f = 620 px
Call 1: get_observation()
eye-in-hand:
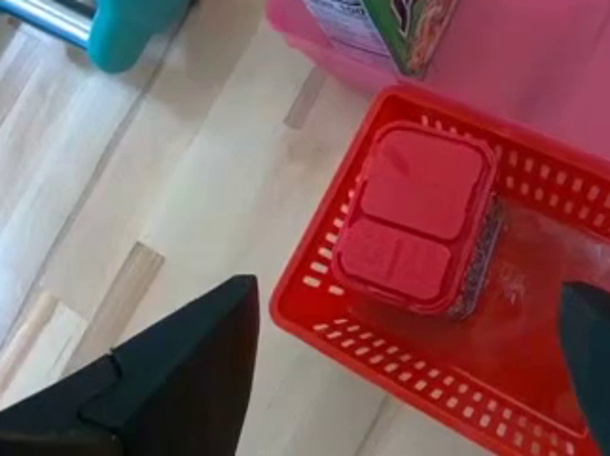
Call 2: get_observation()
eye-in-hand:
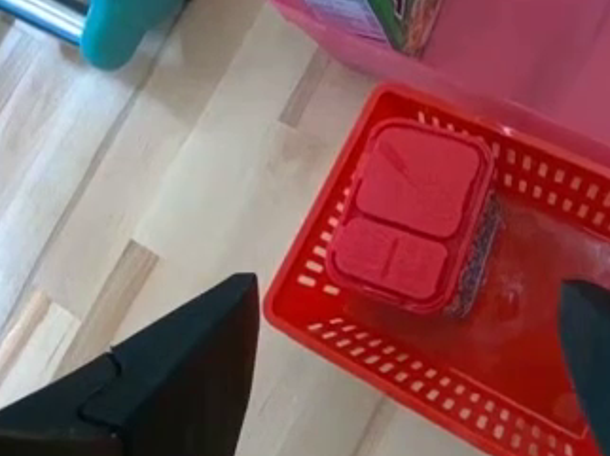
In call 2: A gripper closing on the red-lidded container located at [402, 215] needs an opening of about 0.047 m.
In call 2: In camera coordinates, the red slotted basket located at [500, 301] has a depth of 0.281 m.
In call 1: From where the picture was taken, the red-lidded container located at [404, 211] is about 0.221 m away.
